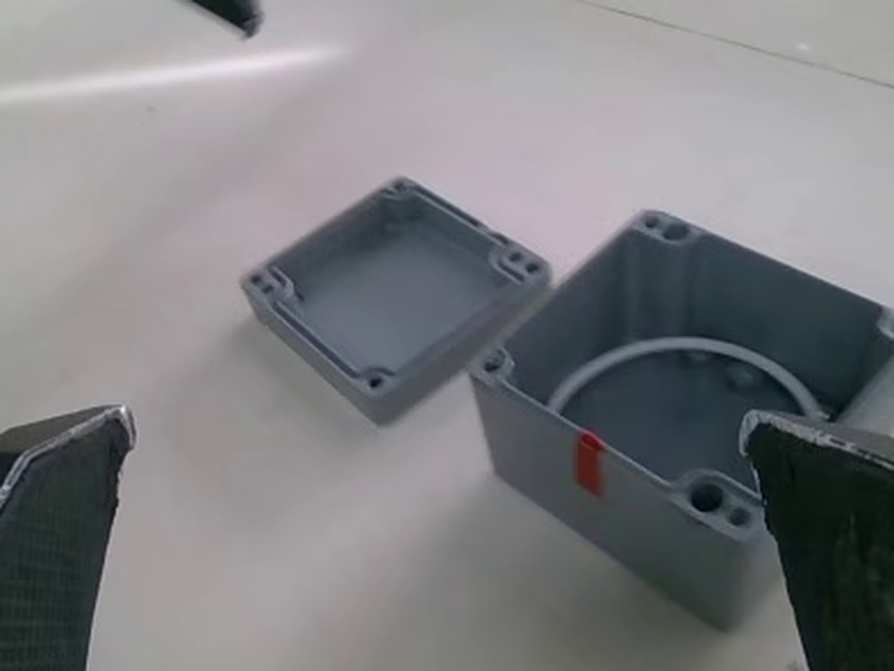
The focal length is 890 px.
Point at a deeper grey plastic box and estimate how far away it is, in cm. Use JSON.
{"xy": [633, 483], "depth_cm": 18.0}
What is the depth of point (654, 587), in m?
0.207
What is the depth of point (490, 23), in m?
0.408
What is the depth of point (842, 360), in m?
0.208
